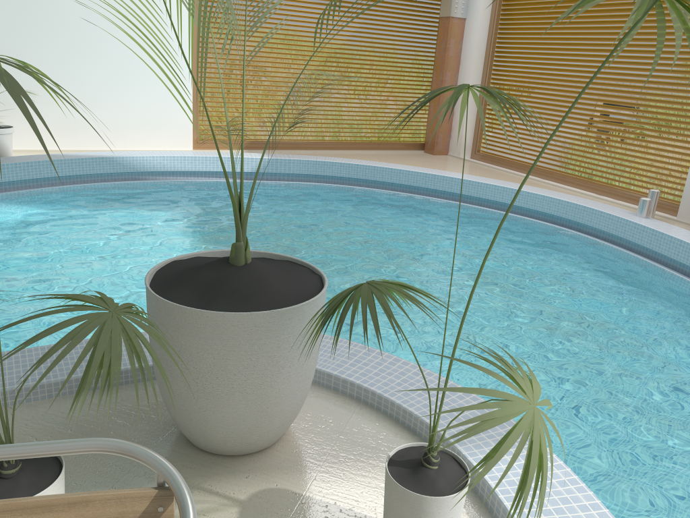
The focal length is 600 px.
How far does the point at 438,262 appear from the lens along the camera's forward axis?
17.9ft

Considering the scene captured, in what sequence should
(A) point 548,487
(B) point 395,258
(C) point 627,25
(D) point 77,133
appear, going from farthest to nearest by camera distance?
(D) point 77,133, (B) point 395,258, (A) point 548,487, (C) point 627,25

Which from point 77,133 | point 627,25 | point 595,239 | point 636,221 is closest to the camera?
point 627,25

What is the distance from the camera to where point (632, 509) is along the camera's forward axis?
251cm

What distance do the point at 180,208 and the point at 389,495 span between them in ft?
17.6

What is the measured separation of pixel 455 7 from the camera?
9.44m

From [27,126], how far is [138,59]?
1653 millimetres

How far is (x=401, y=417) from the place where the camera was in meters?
2.52

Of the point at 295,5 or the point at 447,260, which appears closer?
the point at 447,260

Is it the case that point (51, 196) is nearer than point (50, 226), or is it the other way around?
point (50, 226)

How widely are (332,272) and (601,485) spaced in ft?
9.22

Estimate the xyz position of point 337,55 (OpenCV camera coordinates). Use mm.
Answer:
(-197, -5175, 15221)

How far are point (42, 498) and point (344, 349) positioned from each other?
199cm

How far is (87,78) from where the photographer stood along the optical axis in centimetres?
775

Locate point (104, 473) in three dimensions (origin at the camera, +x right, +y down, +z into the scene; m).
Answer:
(-0.84, 0.75, 2.10)

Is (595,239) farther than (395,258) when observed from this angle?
Yes

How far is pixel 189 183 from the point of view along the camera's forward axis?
7848 millimetres

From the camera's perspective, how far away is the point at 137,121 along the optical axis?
818cm

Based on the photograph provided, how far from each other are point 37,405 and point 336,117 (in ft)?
45.7

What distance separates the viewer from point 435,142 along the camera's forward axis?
10.1 meters

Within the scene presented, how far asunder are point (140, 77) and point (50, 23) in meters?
1.20

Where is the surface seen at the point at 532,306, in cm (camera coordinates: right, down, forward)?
(145, 37, 460)

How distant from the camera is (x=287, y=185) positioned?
8.19 meters
